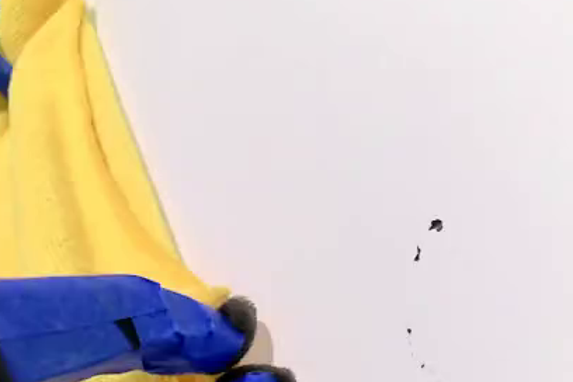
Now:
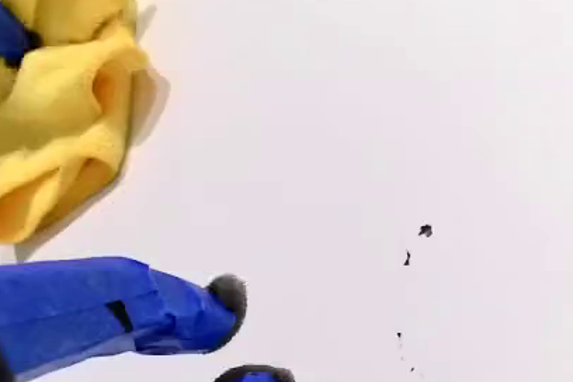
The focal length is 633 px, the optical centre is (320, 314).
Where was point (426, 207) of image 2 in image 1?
[434, 201]
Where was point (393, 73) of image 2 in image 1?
[402, 67]
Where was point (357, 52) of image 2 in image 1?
[365, 46]
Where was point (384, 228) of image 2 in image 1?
[392, 223]
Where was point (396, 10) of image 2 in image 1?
[405, 3]
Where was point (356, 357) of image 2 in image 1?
[363, 354]
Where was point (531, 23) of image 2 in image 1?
[543, 14]
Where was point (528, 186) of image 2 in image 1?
[540, 179]
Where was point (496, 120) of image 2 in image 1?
[507, 112]
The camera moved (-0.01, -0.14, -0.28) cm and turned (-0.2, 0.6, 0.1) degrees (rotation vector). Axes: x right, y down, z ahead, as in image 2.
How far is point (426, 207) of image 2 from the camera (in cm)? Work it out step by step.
In image 1: (434, 201)
Lens distortion: small
Without the rotation = (434, 201) rotated by (0.2, -0.6, -0.1) degrees = (427, 199)
Disparity in y = 199 - 207 = -8 px, too small to triangulate
Depth by eye ≈ 16.4 cm
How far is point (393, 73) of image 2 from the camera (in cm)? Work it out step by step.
In image 1: (402, 67)
Lens distortion: small
Without the rotation = (402, 67) rotated by (0.2, -0.6, -0.1) degrees = (395, 65)
Disparity in y = 65 - 73 = -8 px, too small to triangulate
Depth by eye ≈ 19.0 cm
